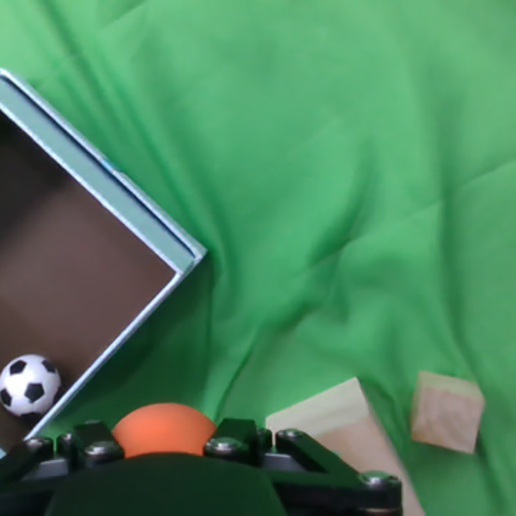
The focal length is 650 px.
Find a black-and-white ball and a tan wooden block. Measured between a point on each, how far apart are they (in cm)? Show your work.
Black-and-white ball: pixel (29, 379), depth ≈ 36.6 cm
Tan wooden block: pixel (449, 403), depth ≈ 33.6 cm
Gap across the image ≈ 22.4 cm
Depth gap = 36.6 − 33.6 = 3.0 cm
Total distance = √(gap across the image² + depth gap²) = √(22.4² + 3.0²) = 22.6 cm
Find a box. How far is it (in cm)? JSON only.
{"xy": [0, 255], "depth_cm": 39.3}
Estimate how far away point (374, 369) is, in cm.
36.8
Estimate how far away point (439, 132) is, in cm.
35.1
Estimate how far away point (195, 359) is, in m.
0.382
